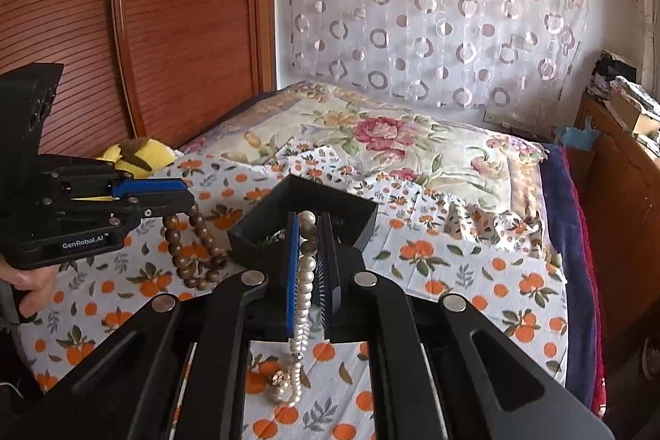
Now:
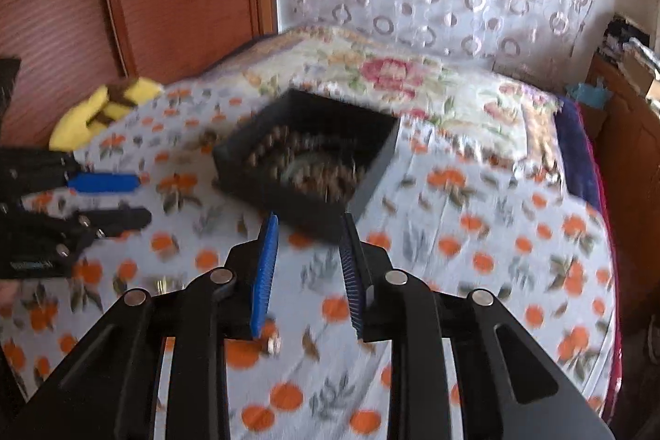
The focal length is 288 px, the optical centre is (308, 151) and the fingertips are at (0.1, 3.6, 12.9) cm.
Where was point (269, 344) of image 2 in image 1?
[273, 377]
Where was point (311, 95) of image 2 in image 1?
[307, 180]
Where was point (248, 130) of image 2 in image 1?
[255, 213]
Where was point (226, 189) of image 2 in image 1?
[238, 260]
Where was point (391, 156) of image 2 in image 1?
[372, 233]
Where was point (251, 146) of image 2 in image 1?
[257, 226]
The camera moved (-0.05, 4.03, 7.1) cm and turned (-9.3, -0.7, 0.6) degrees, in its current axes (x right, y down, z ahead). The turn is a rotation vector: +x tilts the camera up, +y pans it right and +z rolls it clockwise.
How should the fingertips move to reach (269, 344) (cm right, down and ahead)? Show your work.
Same point in image 1: (273, 377)
Lens distortion: too large to triangulate
Estimated depth ≈ 16.0 cm
Right of the camera ≈ -2.6 cm
Down from the camera ≈ 13.0 cm
Offset = (right, down, depth) - fingertips = (-2.6, 13.0, 16.0) - (0.1, 3.6, 12.9) = (-2.7, 9.4, 3.1) cm
Between the fingers? no
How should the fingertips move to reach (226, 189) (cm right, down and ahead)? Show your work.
Same point in image 1: (238, 260)
Lens distortion: too large to triangulate
Estimated depth ≈ 26.0 cm
Right of the camera ≈ -7.7 cm
Down from the camera ≈ 3.6 cm
Offset = (right, down, depth) - fingertips = (-7.7, 3.6, 26.0) - (0.1, 3.6, 12.9) = (-7.8, 0.0, 13.1) cm
Between the fingers? no
